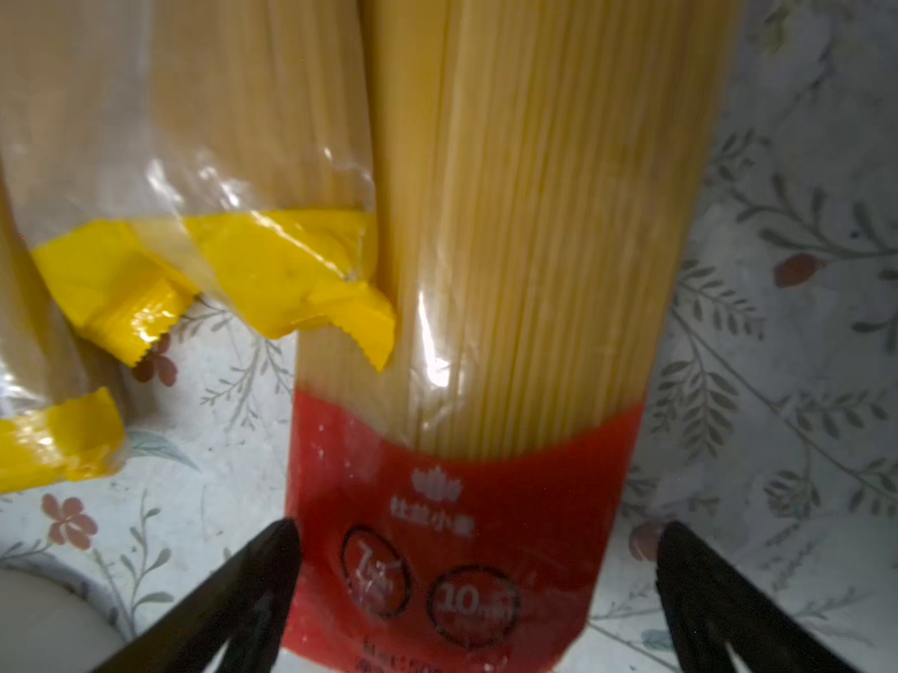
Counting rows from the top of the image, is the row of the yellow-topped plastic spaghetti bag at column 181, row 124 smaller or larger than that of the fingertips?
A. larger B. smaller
B
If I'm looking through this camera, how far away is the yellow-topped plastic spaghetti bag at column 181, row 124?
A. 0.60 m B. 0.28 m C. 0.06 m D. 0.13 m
C
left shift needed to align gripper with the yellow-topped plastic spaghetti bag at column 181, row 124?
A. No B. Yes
B
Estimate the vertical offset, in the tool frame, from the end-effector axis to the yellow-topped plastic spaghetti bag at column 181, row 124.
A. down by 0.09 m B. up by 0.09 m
B
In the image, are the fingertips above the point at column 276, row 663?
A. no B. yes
B
